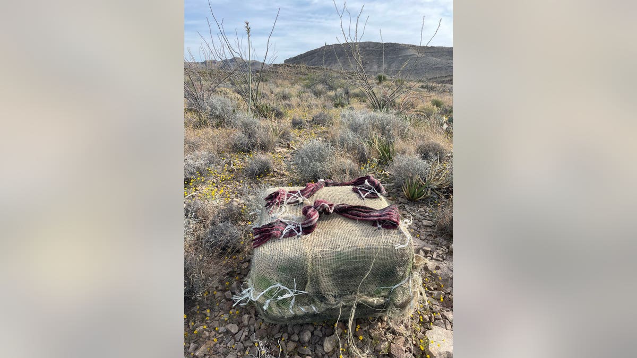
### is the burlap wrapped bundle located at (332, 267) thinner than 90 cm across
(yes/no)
yes

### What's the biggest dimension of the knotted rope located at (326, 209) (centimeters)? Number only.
48.5

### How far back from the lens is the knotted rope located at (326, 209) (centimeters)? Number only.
122.2

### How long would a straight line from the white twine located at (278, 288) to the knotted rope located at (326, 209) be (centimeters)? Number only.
30.7

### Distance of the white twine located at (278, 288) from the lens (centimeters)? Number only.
109.4

